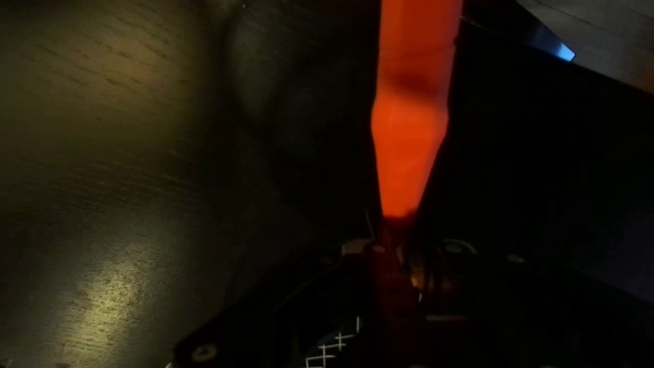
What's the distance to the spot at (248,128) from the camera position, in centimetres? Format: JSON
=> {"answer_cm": 22.6}
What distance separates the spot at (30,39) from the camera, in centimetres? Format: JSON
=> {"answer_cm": 20.4}
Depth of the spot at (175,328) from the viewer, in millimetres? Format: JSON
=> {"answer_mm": 273}
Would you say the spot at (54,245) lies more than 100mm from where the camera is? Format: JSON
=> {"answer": true}
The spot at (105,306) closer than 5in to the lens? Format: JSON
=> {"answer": false}
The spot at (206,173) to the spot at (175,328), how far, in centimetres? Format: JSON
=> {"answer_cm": 12.3}
